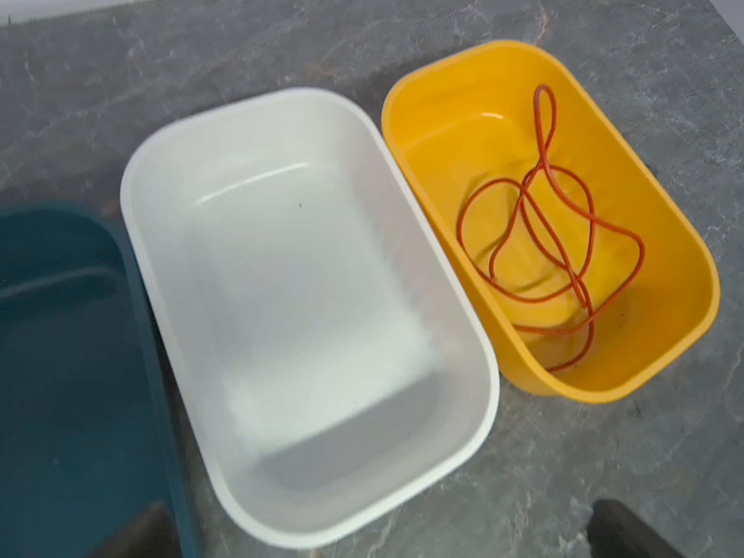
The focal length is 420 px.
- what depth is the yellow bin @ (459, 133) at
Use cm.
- about 36.8 centimetres
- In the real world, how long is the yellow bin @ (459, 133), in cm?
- about 24.8 centimetres
